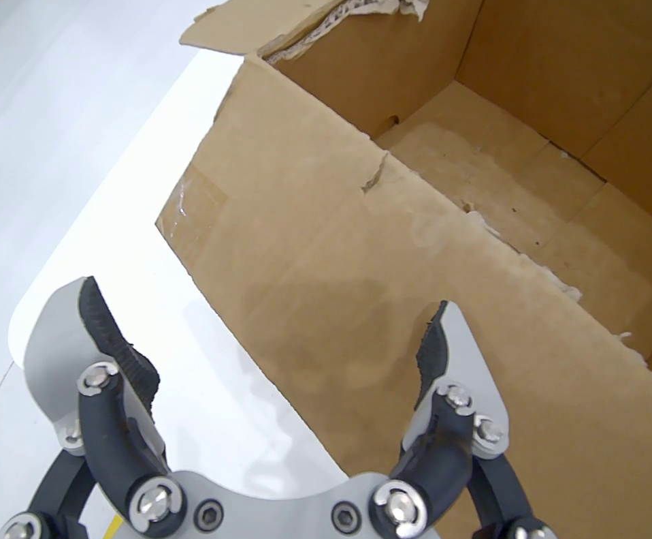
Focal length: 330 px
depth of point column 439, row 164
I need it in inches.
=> roughly 12.7 in
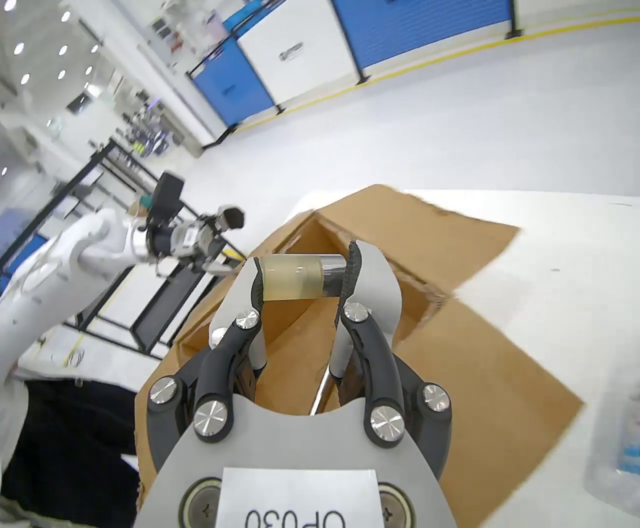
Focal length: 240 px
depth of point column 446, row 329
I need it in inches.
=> roughly 8.1 in
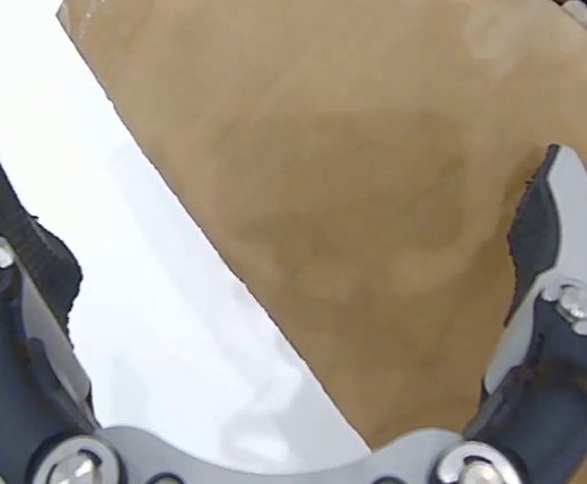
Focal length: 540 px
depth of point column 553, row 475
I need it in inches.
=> roughly 2.8 in
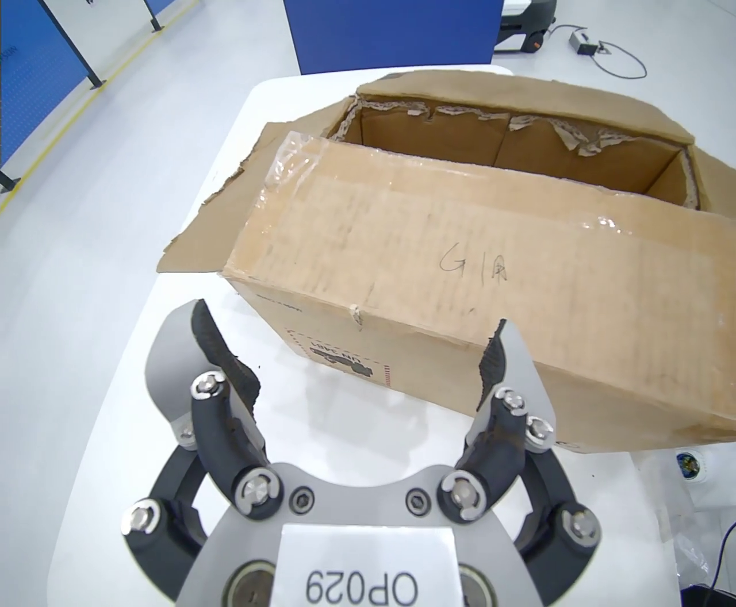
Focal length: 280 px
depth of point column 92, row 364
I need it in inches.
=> roughly 41.9 in
